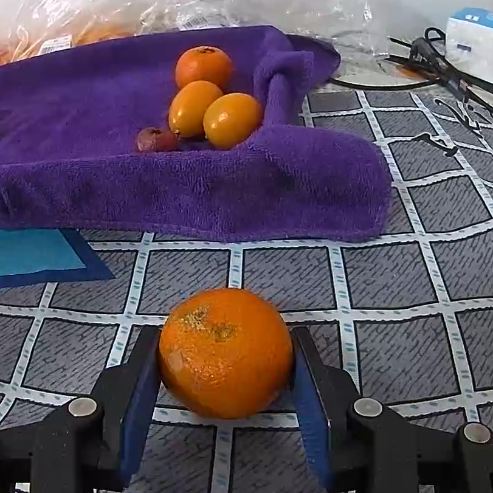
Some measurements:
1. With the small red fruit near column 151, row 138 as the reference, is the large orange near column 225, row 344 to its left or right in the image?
Right.
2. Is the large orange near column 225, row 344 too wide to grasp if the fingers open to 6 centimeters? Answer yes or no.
No.
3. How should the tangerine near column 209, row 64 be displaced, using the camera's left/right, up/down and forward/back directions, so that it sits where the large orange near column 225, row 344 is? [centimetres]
Right: 1.1 centimeters, down: 15.1 centimeters, back: 14.3 centimeters.
